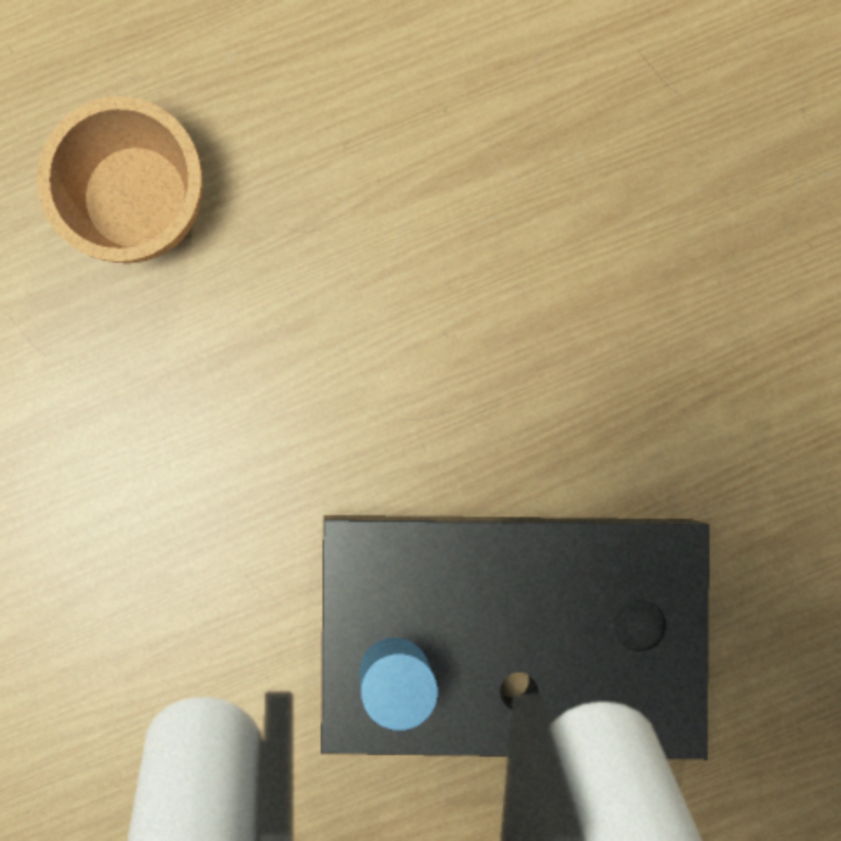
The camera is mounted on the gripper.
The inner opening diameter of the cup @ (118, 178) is 3.9cm.
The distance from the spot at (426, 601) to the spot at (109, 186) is 15.6cm.
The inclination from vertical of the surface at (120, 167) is 90°.
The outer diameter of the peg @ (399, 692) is 2.0cm.
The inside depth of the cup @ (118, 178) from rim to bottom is 3.1cm.
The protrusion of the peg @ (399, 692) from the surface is 2.7cm.
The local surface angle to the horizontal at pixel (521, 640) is 0°.
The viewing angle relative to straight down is 4°.
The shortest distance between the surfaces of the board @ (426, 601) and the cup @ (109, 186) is 8.9cm.
